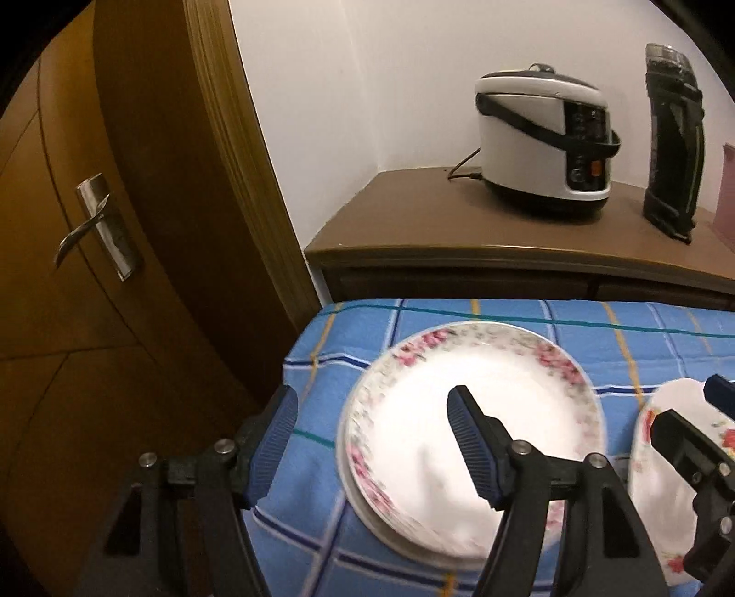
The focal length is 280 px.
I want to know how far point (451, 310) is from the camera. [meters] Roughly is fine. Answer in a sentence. The depth of point (451, 310) is 0.28 m.
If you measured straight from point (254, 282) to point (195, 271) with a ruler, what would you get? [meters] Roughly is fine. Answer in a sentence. Point (254, 282) and point (195, 271) are 0.10 m apart.
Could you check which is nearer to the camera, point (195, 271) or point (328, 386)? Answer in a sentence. Out of point (195, 271) and point (328, 386), closest to the camera is point (328, 386).
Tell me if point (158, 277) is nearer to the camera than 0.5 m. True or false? true
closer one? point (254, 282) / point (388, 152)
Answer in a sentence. Out of point (254, 282) and point (388, 152), closest to the camera is point (254, 282).
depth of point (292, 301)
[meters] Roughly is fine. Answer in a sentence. The distance between the lens and point (292, 301) is 0.33 m.
